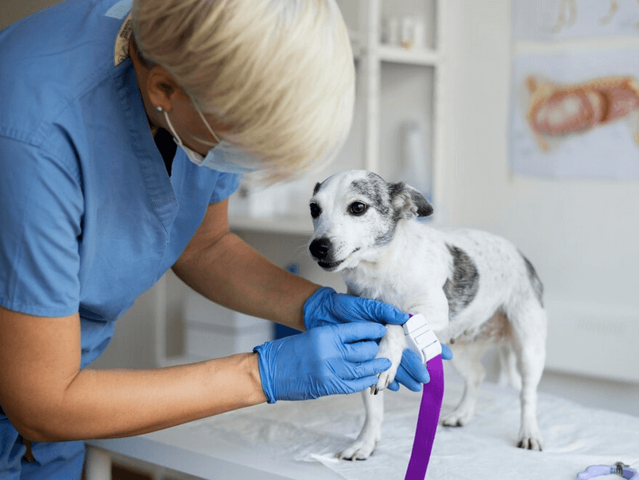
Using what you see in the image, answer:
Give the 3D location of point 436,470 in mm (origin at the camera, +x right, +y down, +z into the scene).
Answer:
(188, 369, 1102)

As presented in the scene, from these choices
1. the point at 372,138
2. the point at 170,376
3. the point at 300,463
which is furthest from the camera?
the point at 372,138

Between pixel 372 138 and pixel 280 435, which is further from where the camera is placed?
pixel 372 138

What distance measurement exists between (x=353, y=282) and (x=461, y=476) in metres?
0.36

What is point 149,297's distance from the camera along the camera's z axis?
2.66 m

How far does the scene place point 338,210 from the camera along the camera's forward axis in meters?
1.16

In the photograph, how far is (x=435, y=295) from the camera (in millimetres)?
1178

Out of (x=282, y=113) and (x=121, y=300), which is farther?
(x=121, y=300)

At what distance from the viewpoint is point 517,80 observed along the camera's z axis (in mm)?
2165

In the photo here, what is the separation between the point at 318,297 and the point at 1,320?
0.54 meters

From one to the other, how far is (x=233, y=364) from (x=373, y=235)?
34cm

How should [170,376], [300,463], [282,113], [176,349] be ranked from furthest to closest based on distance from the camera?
1. [176,349]
2. [300,463]
3. [170,376]
4. [282,113]

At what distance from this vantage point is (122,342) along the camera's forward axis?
283 cm

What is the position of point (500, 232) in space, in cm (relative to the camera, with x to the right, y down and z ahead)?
(59, -3, 226)

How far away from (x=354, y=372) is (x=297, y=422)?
36cm

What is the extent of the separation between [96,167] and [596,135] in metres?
1.62

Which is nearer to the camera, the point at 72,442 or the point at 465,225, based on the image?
the point at 72,442

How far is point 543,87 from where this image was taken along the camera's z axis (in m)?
2.12

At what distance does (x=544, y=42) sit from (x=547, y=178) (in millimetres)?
414

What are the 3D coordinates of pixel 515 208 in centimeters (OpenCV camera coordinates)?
(63, -10, 221)

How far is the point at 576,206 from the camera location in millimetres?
2112

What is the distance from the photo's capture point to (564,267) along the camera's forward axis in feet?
7.06

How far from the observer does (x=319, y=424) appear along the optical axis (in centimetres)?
134
